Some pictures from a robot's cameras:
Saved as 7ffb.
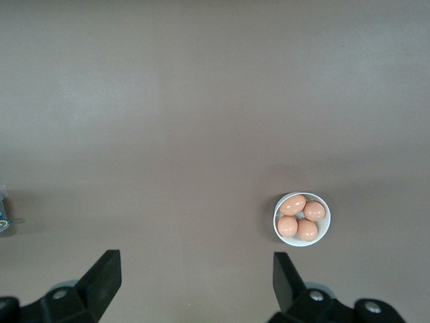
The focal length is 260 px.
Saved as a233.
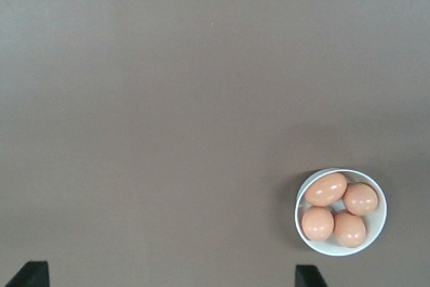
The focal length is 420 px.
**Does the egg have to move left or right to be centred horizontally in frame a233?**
left

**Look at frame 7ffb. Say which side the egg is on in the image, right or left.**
right

